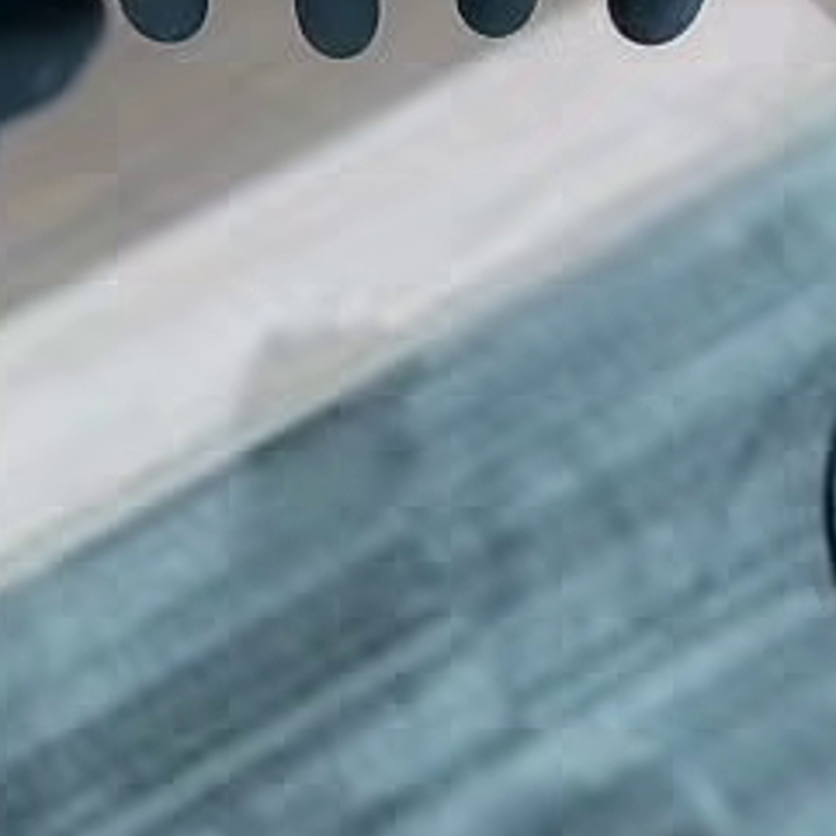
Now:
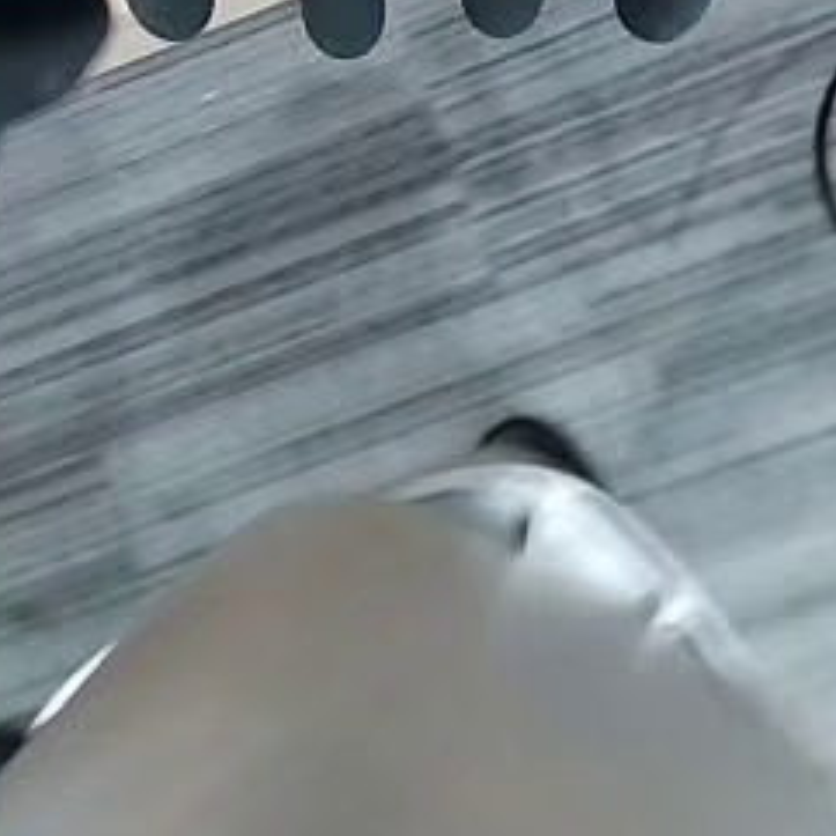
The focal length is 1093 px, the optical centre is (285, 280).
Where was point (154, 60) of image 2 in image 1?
[109, 518]
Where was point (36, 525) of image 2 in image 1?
out of view
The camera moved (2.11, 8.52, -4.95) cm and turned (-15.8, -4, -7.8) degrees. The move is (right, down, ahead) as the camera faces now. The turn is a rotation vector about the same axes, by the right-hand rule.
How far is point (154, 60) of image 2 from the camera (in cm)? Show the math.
In image 1: (109, 518)
Lens distortion: small
Corrected for the turn = (109, 518) rotated by (15.8, 4, 7.8) degrees = (180, 193)
Parallax in y = 193 - 60 = 133 px
Pixels from centre = 193 - 280 = -87 px
Depth = (focal length × move down - pixels from centre × move ahead) / parallax = (1093 × 8.52 - (-87) × (-4.95)) / 133 = (9312.36 - 430.65) / 133 = 8881.71 / 133 = 66.8 cm
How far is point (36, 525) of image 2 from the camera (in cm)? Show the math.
In image 1: out of view, so can't triangulate
Depth ≈ 67.7 cm
